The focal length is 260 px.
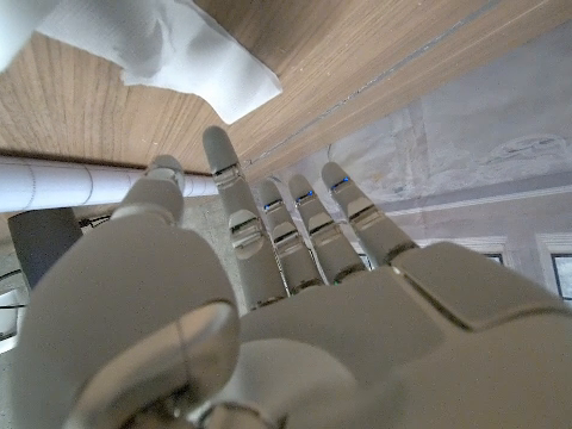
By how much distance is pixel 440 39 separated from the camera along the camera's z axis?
28.5 cm

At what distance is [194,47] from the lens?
0.146 m

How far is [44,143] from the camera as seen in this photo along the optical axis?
186 mm

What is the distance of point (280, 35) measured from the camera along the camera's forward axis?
0.170m

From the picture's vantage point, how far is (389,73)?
32.6cm

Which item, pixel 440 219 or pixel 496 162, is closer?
pixel 496 162

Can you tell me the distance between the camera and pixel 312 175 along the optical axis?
32.05 inches

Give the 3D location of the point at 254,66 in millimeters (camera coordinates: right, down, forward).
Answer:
(-22, -94, 186)

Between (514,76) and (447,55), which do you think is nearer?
(447,55)

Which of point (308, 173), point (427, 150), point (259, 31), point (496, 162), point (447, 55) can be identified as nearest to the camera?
point (259, 31)

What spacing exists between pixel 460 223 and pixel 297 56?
477 mm

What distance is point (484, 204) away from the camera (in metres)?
0.492

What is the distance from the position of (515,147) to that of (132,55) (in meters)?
0.543

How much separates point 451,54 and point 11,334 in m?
0.737

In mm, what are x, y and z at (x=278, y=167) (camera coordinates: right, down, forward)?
(-26, -131, 807)

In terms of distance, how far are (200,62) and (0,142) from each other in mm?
140

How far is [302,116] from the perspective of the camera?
1.211 ft

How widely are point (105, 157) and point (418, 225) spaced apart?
580 millimetres

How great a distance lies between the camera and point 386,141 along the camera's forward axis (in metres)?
0.610

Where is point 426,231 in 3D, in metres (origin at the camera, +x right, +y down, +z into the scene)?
(0.298, 0.035, 0.584)

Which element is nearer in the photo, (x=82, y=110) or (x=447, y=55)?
(x=82, y=110)

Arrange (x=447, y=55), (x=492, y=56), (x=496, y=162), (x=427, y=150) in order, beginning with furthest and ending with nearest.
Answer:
(x=427, y=150) → (x=496, y=162) → (x=492, y=56) → (x=447, y=55)

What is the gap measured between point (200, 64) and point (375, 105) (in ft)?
1.263
